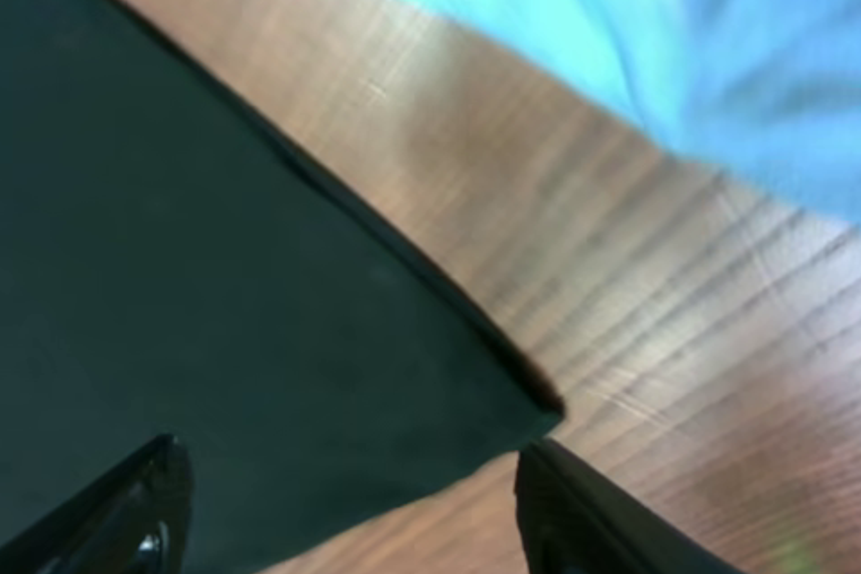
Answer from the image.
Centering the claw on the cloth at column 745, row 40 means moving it 75 mm right and 63 mm up.
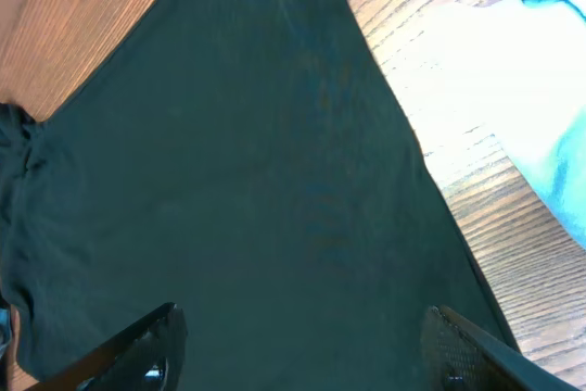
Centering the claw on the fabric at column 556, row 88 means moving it 128 mm right and 46 mm up.
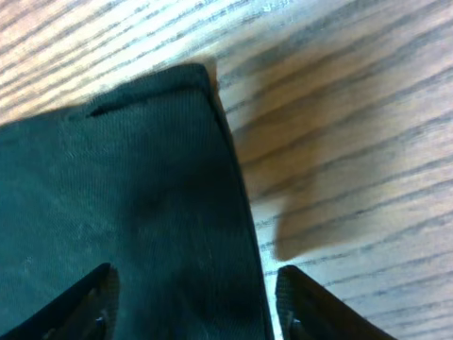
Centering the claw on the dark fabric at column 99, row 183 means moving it 34 mm left and 21 mm up.
